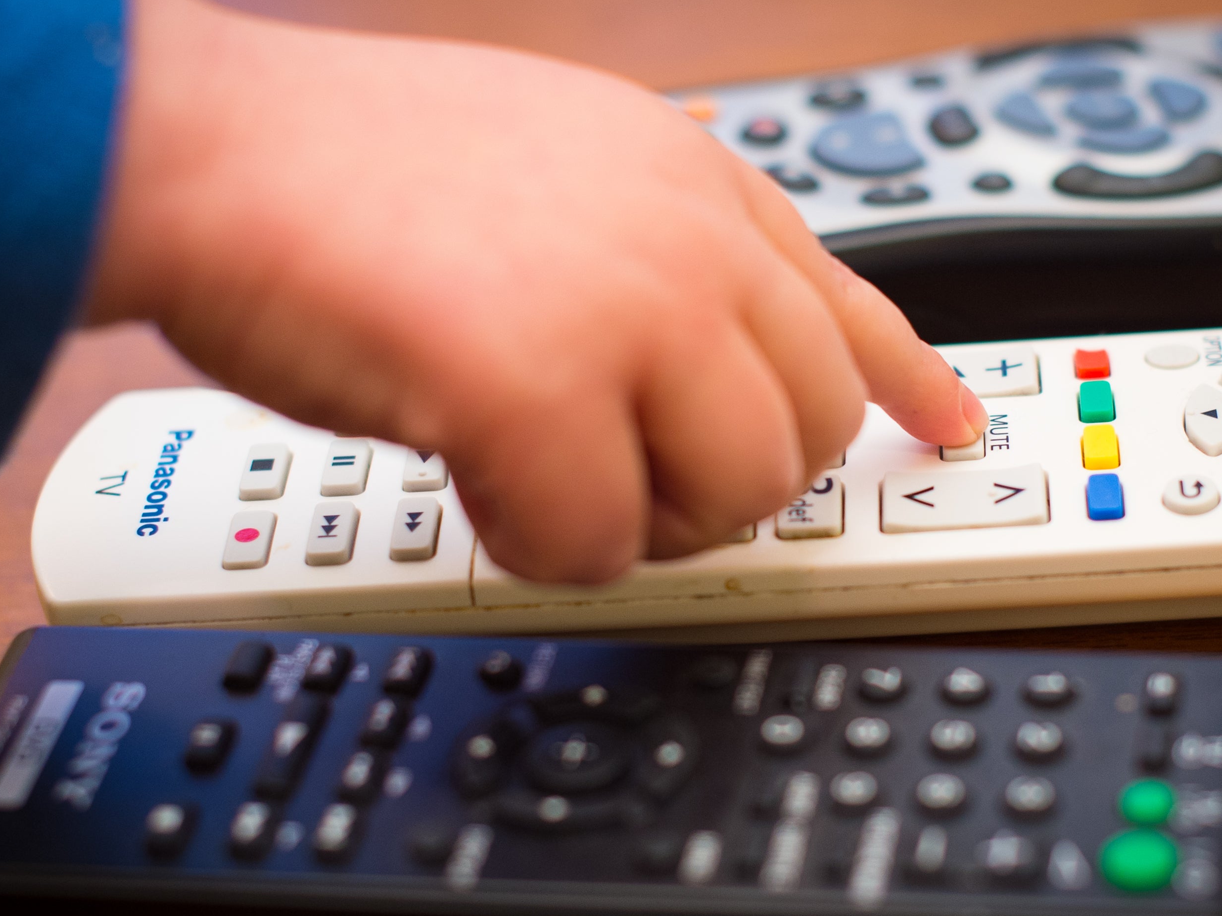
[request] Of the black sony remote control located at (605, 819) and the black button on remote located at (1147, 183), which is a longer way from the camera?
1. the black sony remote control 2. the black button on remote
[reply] 2.
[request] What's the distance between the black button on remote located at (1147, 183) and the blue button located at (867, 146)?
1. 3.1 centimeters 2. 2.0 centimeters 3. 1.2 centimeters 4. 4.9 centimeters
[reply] 4.
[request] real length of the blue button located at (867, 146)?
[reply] 1.8 centimeters.
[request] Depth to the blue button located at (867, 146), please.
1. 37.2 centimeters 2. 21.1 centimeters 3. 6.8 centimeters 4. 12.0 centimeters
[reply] 1.
